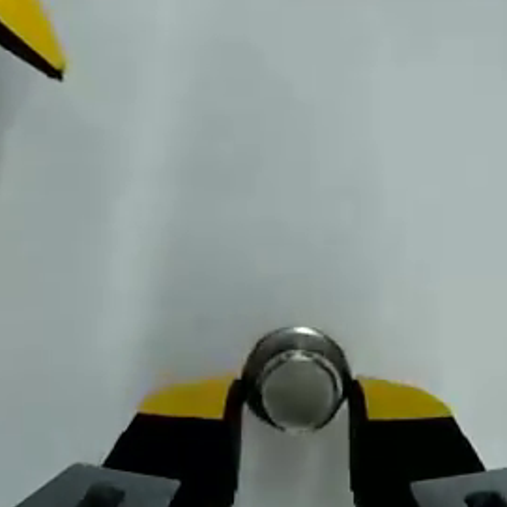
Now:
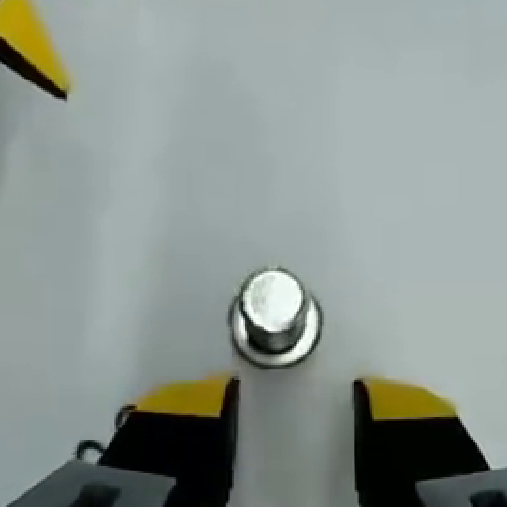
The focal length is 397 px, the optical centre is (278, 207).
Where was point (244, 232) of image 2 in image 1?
[258, 246]
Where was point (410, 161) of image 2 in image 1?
[448, 177]
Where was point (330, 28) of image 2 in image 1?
[368, 18]
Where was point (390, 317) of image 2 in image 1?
[410, 352]
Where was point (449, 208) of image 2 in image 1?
[486, 234]
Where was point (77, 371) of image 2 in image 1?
[70, 382]
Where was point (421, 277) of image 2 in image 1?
[449, 310]
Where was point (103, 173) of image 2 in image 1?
[108, 166]
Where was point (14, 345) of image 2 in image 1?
[5, 347]
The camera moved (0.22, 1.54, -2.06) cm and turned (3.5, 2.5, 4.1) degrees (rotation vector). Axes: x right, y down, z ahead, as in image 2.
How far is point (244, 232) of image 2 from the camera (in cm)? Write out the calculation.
In image 1: (258, 246)
Lens distortion: small
With the camera's turn undone = (258, 246) rotated by (-3.5, -2.5, -4.1) degrees = (244, 273)
Parallax in y = 273 - 232 = 41 px
Pixels from centre = 273 - 207 = 66 px
Depth = (focal length * move down - pixels from centre * move ahead) / parallax = (397 * 1.54 - 66 * (-2.06)) / 41 = (611.38 - (-135.96)) / 41 = 747.34 / 41 = 18.2 cm
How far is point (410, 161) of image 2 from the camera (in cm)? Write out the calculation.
In image 1: (448, 177)
Lens distortion: too large to triangulate
Estimated depth ~ 19.7 cm
